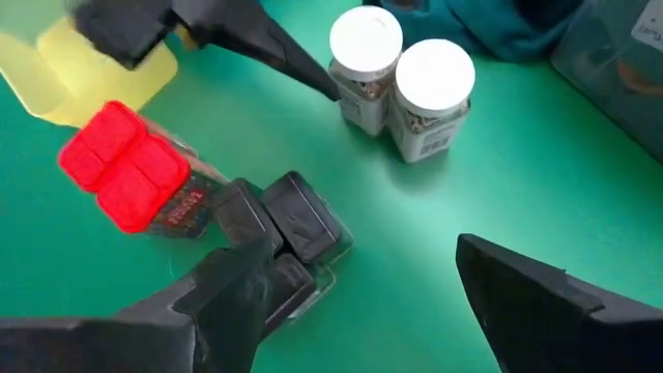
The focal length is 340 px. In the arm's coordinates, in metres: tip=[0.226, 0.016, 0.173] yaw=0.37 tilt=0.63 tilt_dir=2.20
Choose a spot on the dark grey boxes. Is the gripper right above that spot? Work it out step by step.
Dark grey boxes: at (290, 224)
Where the gripper would land: (386, 262)
Error right in the picture ≈ -0.057 m
Error up in the picture ≈ 0.021 m
Picture right, in the arm's axes = (cos(yaw), sin(yaw)) = (cos(0.37), sin(0.37)) = (0.932, 0.362)
Picture up, in the arm's axes = (-sin(yaw), cos(yaw)) = (-0.362, 0.932)
Move = error right * picture right + error up * picture up = -0.057 * (0.932, 0.362) + 0.021 * (-0.362, 0.932) = (-0.061, -0.001) m
Target = tip + move = (0.226, 0.016) + (-0.061, -0.001) = (0.165, 0.015) m
Distance to move = sqrt((-0.061)^2 + (-0.001)^2) = 0.061 m
Lined up (within 0.02 m)? 0.061 >= 0.02, so no
